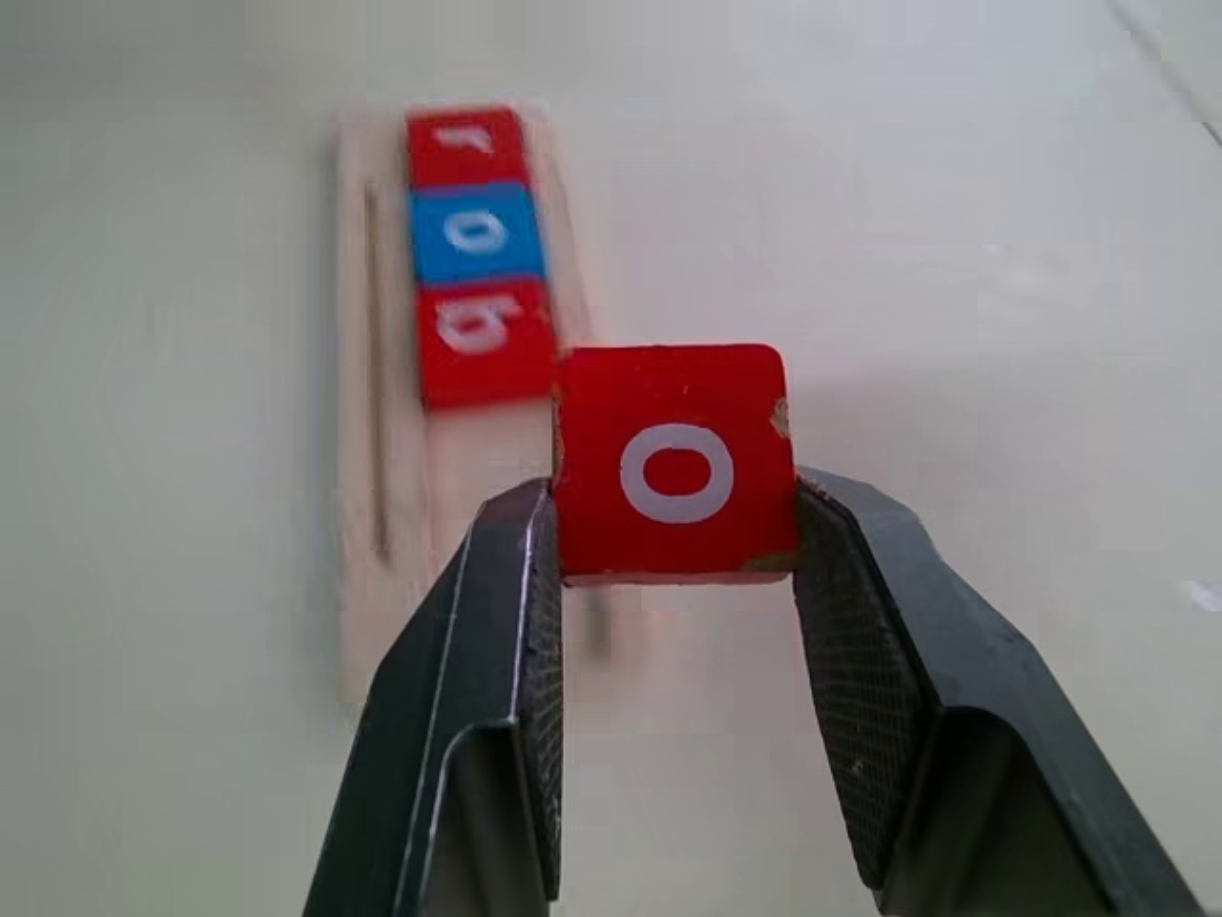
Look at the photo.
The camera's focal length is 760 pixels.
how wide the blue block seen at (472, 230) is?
3.1 centimeters
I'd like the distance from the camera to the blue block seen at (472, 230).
19.1 centimeters
